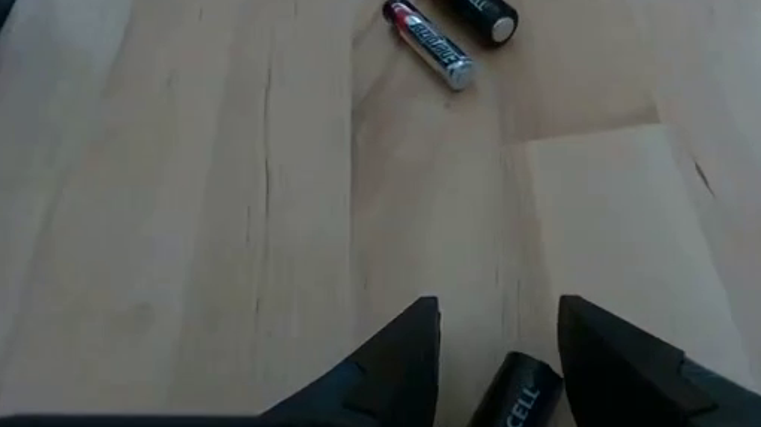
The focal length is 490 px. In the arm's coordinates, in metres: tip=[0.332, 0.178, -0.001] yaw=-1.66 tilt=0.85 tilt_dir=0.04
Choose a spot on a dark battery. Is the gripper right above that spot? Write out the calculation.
Dark battery: pixel (512, 415)
Going straight down, the gripper lands at: (498, 322)
Gap right in the picture ≈ 0.003 m
Gap up in the picture ≈ -0.022 m
Picture right, in the arm's axes = (cos(yaw), sin(yaw)) = (cos(-1.66), sin(-1.66)) = (-0.089, -0.996)
Picture up, in the arm's axes = (-sin(yaw), cos(yaw)) = (0.996, -0.089)
Move = gap right × picture right + gap up × picture up = 0.003 × (-0.089, -0.996) + (-0.022) × (0.996, -0.089) = (-0.022, -0.001) m
Target = tip + move = (0.332, 0.178) + (-0.022, -0.001) = (0.310, 0.177) m
Length of the move = √((-0.022)² + (-0.001)²) = 0.022 m
Lined up (within 0.02 m)? 0.022 ≥ 0.02, so no
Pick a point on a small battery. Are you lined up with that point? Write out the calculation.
Small battery: pixel (423, 36)
Going straight down, the gripper lands at: (498, 322)
Gap right in the picture ≈ -0.019 m
Gap up in the picture ≈ 0.094 m
Picture right, in the arm's axes = (cos(yaw), sin(yaw)) = (cos(-1.66), sin(-1.66)) = (-0.089, -0.996)
Picture up, in the arm's axes = (-sin(yaw), cos(yaw)) = (0.996, -0.089)
Move = gap right × picture right + gap up × picture up = -0.019 × (-0.089, -0.996) + 0.094 × (0.996, -0.089) = (0.095, 0.011) m
Target = tip + move = (0.332, 0.178) + (0.095, 0.011) = (0.427, 0.189) m
Length of the move = √(0.095² + 0.011²) = 0.096 m
Lined up (within 0.02 m)? 0.096 ≥ 0.02, so no
